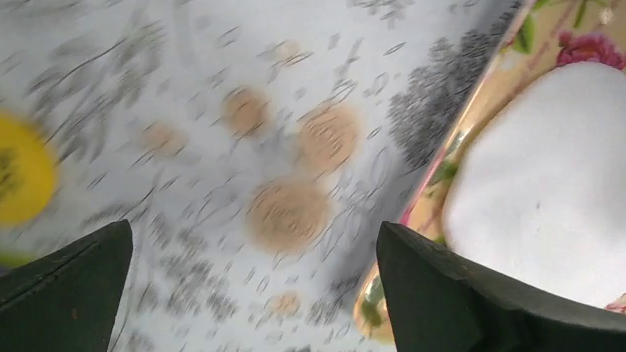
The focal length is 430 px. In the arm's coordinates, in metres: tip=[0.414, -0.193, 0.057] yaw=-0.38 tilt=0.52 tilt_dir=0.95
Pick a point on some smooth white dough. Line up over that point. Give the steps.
Smooth white dough: at (563, 210)
Going straight down, the gripper lands at: (241, 181)
Error right in the image ≈ 0.155 m
Error up in the image ≈ -0.017 m
Image right, in the arm's axes = (cos(yaw), sin(yaw)) = (cos(-0.38), sin(-0.38)) = (0.929, -0.371)
Image up, in the arm's axes = (-sin(yaw), cos(yaw)) = (0.371, 0.929)
Move = error right × image right + error up × image up = 0.155 × (0.929, -0.371) + (-0.017) × (0.371, 0.929) = (0.138, -0.073) m
Goal = tip + move = (0.414, -0.193) + (0.138, -0.073) = (0.552, -0.266) m
Distance to move = √(0.138² + (-0.073)²) = 0.156 m
Lined up before moving (within 0.02 m)? 0.156 ≥ 0.02, so no
